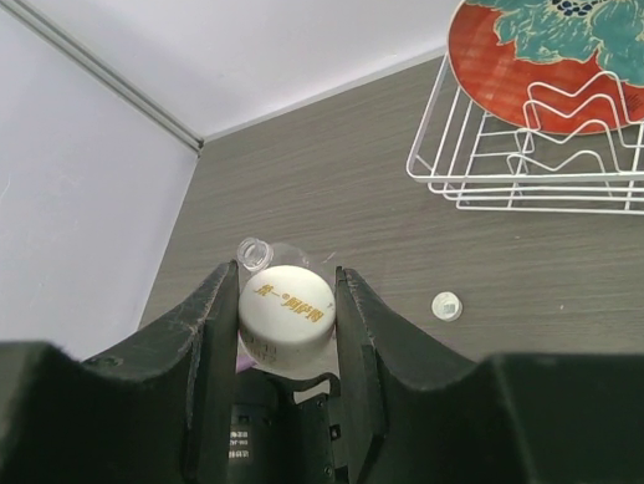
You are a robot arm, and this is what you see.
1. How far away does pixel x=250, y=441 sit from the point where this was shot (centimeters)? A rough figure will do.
29 centimeters
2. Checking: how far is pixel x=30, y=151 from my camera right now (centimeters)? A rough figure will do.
84 centimeters
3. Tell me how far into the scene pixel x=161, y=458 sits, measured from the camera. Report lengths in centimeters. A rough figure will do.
6 centimeters
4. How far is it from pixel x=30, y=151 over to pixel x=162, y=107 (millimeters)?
301 millimeters
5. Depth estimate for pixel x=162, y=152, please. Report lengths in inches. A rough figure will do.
42 inches
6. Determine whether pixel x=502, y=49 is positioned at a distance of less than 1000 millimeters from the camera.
yes
